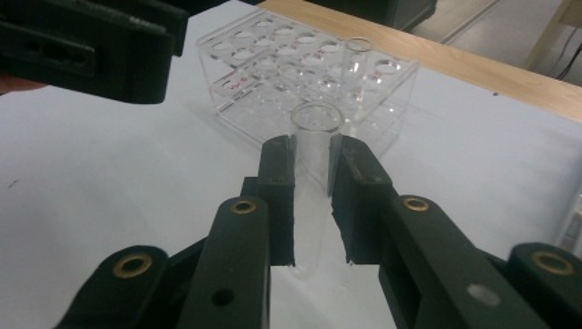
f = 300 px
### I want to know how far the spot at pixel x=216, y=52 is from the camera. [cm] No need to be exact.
23 centimetres.

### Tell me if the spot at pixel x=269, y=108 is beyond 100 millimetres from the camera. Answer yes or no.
Yes.

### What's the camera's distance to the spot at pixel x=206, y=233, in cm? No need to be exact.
21 centimetres.

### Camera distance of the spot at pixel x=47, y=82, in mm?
84 millimetres.

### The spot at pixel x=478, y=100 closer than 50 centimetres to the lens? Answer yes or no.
Yes.

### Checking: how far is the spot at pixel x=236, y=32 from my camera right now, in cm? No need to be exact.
25 centimetres.

